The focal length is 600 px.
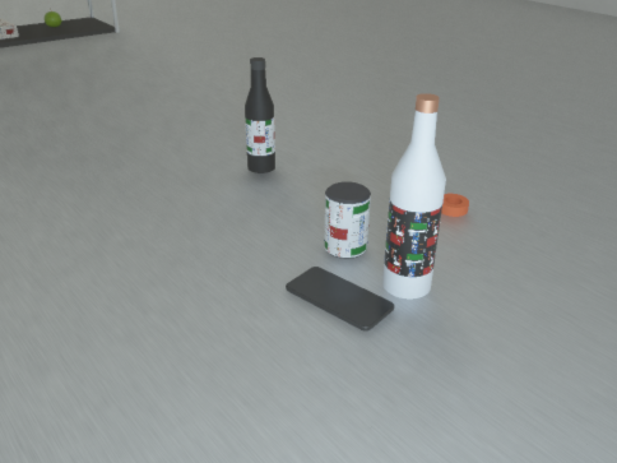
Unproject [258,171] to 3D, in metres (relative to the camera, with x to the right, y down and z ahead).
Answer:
(-0.106, -0.127, 1.284)

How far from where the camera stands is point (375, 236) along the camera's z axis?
1068 mm

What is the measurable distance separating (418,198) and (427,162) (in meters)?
0.050

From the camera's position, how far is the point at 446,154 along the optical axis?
1.380m

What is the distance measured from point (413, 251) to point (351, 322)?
135 millimetres

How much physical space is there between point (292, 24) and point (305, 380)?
2.031 meters

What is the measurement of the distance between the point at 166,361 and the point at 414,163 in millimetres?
421

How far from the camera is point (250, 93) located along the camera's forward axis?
1216mm

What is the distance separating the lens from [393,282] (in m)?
0.909

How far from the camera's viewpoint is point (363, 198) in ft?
3.141

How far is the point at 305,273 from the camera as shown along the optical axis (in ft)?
3.128

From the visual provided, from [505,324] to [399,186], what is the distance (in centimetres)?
25.3

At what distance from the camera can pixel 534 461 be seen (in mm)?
658

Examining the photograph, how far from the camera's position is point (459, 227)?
1097 mm

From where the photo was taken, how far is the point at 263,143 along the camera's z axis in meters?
1.252

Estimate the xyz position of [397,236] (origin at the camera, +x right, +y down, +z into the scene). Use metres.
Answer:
(0.128, 0.007, 0.868)

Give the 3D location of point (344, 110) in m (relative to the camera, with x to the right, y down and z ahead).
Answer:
(0.098, -0.326, 1.629)

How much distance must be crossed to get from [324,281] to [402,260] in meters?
0.130
